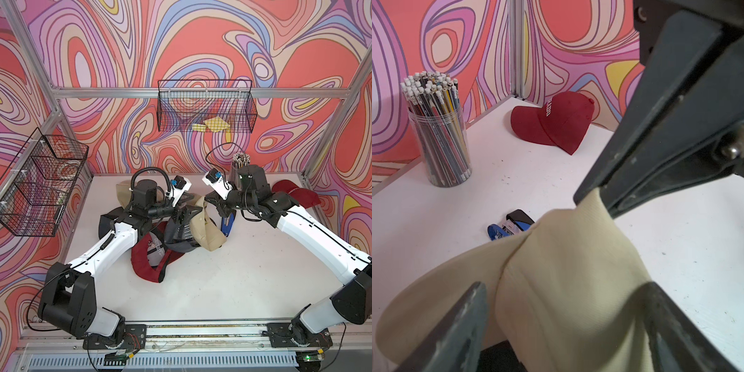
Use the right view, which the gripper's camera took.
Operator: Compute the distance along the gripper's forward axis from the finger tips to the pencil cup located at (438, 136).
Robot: 316 mm
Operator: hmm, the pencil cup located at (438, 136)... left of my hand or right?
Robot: left
